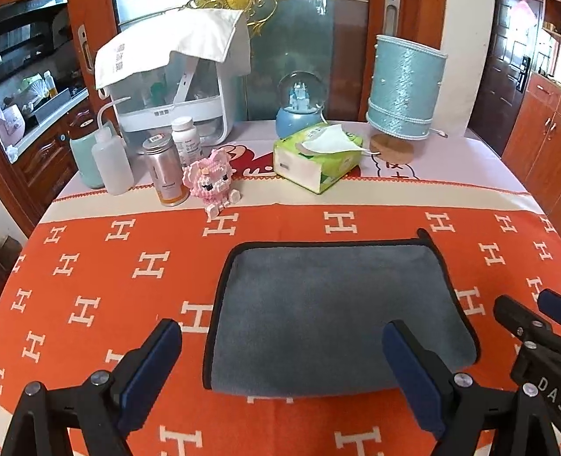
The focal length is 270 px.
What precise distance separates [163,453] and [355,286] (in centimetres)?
28.3

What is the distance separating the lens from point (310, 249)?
340 millimetres

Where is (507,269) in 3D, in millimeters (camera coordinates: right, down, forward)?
(365, 58, 316)

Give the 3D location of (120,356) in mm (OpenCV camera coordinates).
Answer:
(-187, 145, 246)

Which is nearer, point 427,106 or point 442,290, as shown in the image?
point 442,290

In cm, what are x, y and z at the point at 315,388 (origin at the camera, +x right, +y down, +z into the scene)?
(3.3, 14.8, 21.7)

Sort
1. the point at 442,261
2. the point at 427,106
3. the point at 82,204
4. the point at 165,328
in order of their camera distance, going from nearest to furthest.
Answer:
the point at 165,328 → the point at 442,261 → the point at 427,106 → the point at 82,204

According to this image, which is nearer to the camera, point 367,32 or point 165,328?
point 165,328

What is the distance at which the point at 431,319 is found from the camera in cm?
26.0

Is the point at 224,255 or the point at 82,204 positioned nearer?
the point at 224,255

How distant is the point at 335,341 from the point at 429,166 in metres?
0.441

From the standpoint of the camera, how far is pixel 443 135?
24.42 inches

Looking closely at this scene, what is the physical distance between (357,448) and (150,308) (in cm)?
27.9

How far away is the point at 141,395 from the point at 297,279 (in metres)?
0.252

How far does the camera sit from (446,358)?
0.727ft

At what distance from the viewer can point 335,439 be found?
0.192 m

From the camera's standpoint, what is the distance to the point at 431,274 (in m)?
0.304

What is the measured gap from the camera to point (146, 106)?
477 mm

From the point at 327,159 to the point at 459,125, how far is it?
55.0cm

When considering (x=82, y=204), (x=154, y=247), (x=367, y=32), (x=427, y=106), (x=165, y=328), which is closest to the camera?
(x=165, y=328)

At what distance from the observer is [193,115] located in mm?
477

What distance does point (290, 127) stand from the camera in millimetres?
513

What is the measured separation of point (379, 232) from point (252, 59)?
0.509 meters
